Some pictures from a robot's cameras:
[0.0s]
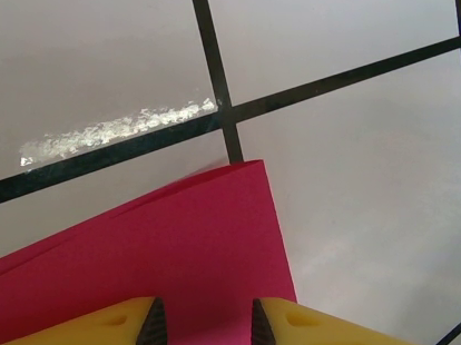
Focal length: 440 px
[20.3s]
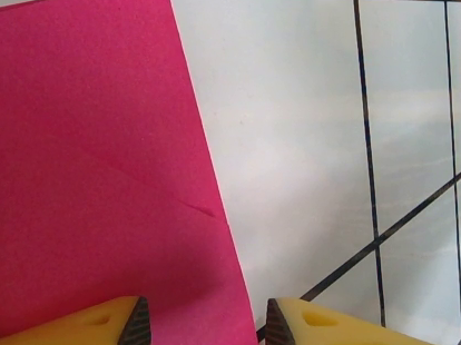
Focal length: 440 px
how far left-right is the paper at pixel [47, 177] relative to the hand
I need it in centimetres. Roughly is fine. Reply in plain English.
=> That's 3 cm left.
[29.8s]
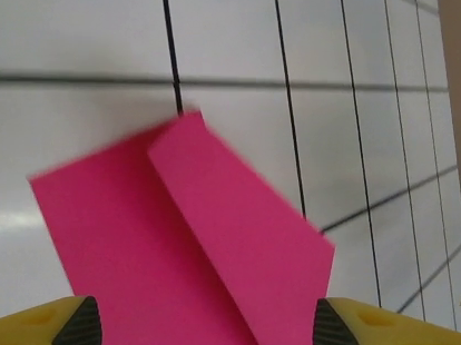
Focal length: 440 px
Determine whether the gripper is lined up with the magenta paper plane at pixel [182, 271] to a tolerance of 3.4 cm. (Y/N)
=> N
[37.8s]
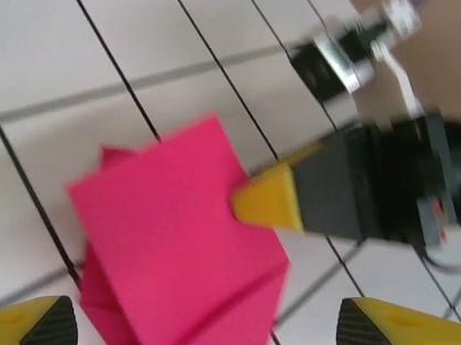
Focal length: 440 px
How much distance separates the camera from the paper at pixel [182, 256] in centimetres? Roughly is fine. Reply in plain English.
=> Close to 23 cm.
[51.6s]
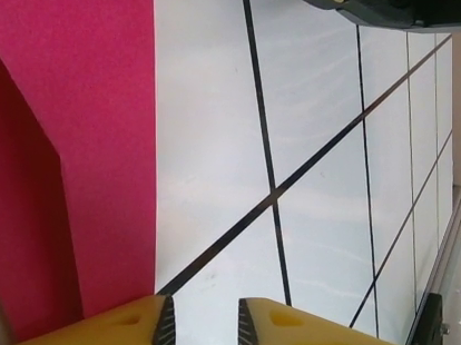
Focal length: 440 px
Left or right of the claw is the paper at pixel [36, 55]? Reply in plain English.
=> That's left.
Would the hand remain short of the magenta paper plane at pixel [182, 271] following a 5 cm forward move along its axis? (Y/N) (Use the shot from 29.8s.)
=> Y
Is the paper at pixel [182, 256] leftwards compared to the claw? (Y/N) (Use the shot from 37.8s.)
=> Y
